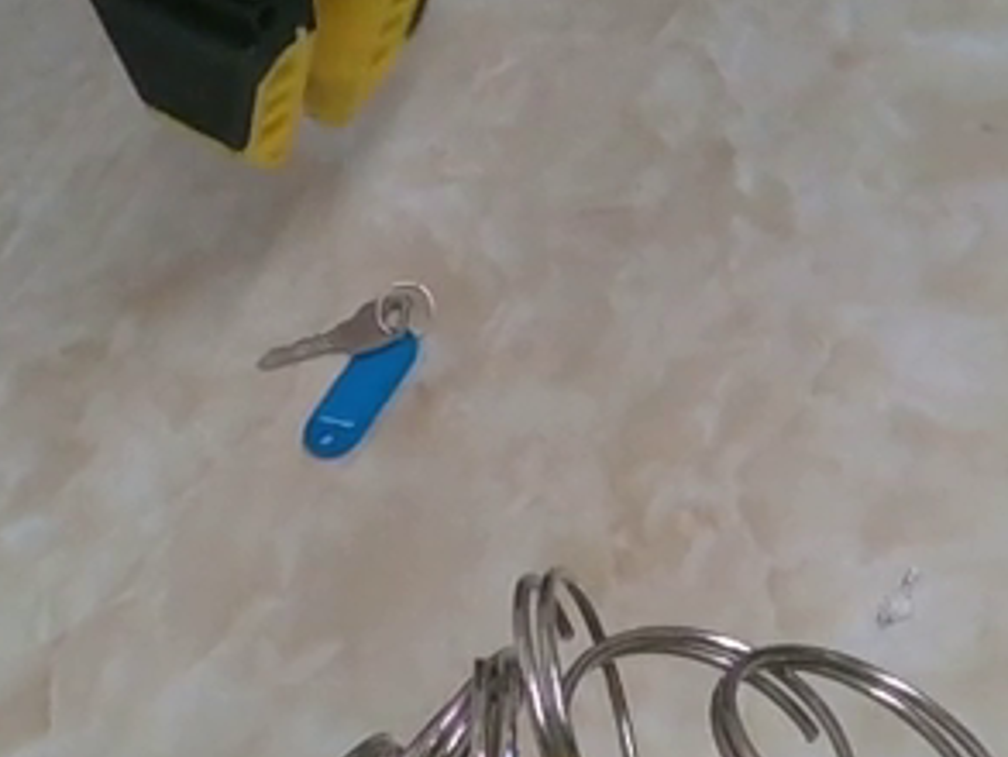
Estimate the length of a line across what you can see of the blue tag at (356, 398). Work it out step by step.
True size: about 4.3 cm
Opposite edges: (319, 455), (396, 340)
Size in the image = sqrt((396 - 319)^2 + (455 - 340)^2) = 138 px
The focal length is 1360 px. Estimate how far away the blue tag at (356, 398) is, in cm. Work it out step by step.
Distance = focal length * true size / size in the image = 1360 * 4.3 / 138 = 42.4 cm
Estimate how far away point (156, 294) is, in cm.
47.8
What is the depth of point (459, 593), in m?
0.35
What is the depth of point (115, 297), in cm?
48.6
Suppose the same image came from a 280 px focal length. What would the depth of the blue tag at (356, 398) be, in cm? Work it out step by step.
Distance = focal length * true size / size in the image = 280 * 4.3 / 138 = 8.7 cm
